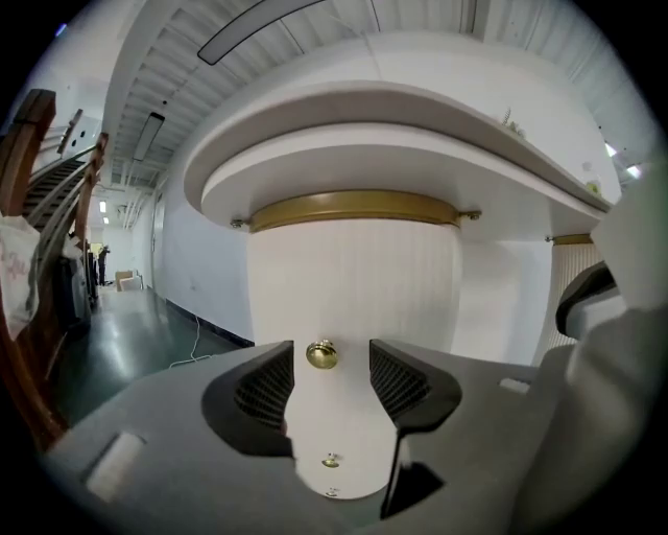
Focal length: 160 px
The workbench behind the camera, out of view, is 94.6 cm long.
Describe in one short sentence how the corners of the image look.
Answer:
The corners fade to black, as in a fisheye view.
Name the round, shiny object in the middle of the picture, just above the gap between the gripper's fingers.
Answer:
a brass knob
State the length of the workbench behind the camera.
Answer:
94.6 cm
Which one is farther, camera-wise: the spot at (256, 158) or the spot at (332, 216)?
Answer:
Farther: the spot at (332, 216)
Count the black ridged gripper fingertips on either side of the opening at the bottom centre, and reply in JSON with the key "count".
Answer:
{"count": 2}
